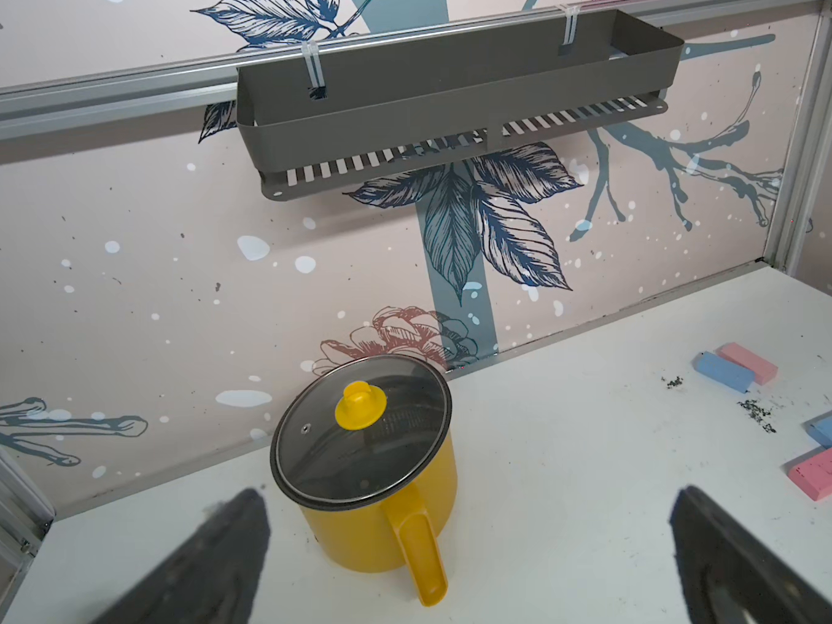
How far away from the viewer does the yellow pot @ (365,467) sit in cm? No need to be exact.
35 centimeters
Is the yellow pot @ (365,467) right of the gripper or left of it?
left
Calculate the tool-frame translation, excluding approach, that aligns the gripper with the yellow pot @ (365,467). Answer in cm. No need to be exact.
9 centimeters left, 21 centimeters down
